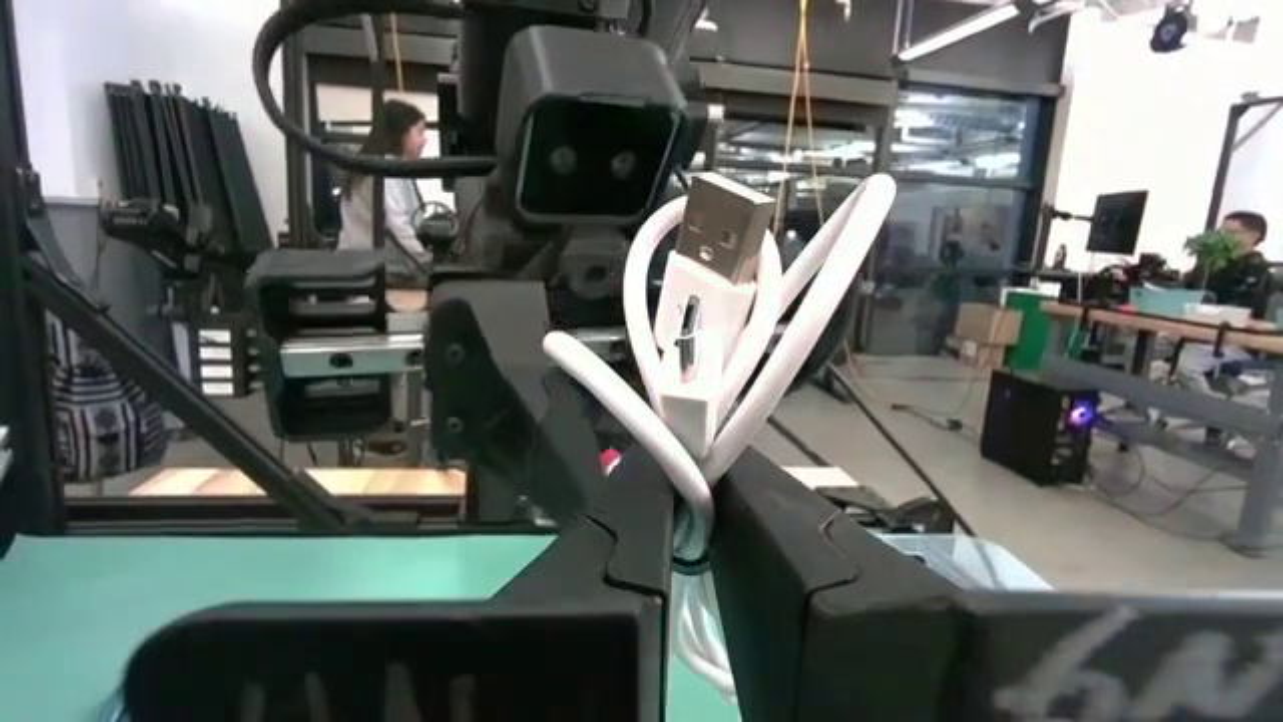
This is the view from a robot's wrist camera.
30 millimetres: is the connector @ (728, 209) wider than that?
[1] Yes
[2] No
[2] No
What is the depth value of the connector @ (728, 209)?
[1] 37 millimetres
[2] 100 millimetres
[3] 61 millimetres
[2] 100 millimetres
